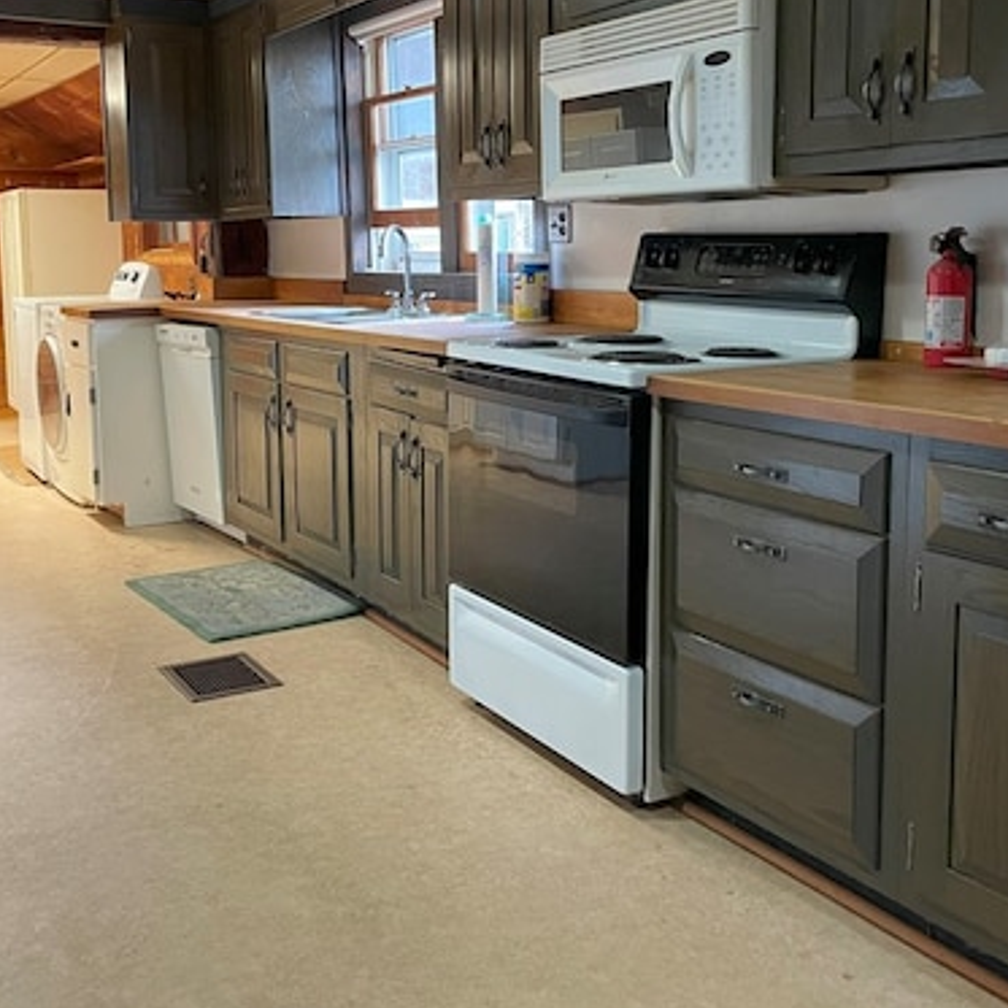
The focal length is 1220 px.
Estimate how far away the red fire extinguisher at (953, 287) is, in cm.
238.1
